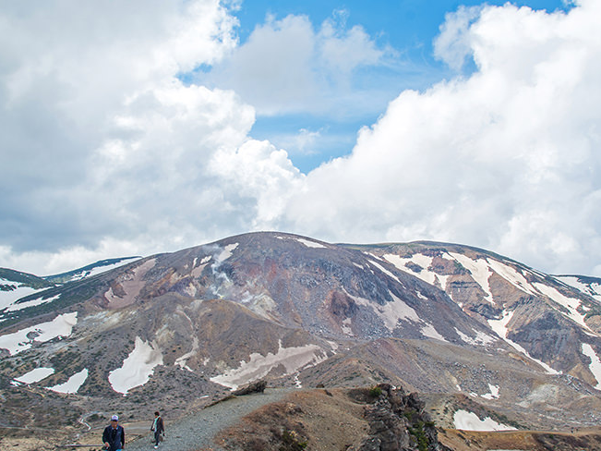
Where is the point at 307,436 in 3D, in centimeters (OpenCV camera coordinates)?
(42, 1122, 2536)

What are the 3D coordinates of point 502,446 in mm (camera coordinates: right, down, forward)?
(23287, 25828, 54851)

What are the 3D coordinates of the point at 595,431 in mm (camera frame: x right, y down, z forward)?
(40542, 28647, 64999)

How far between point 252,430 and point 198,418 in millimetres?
4248

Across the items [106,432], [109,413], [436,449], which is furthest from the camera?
[109,413]

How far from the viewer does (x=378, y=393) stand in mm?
34215

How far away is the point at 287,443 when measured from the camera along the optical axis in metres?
24.1

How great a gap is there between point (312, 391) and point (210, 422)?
903 cm

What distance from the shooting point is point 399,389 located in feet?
123

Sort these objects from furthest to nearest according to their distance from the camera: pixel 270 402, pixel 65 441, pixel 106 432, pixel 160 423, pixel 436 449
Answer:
pixel 65 441 > pixel 436 449 > pixel 270 402 > pixel 160 423 > pixel 106 432

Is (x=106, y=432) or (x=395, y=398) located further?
(x=395, y=398)

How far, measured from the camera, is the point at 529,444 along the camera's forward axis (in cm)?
5565

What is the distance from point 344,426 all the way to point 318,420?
1.55 meters

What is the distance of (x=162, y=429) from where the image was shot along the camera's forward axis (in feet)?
65.2

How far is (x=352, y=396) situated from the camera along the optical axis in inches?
1346

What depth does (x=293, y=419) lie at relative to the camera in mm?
26648

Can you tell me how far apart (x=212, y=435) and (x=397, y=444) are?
9.90 meters

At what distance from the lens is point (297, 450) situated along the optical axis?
23.4 m

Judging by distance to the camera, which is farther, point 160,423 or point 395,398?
point 395,398

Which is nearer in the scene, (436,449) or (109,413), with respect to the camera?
(436,449)

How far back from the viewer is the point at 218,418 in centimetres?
2604

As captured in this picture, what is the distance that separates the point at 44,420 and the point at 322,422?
6383cm

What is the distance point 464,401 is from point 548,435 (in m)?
19.8
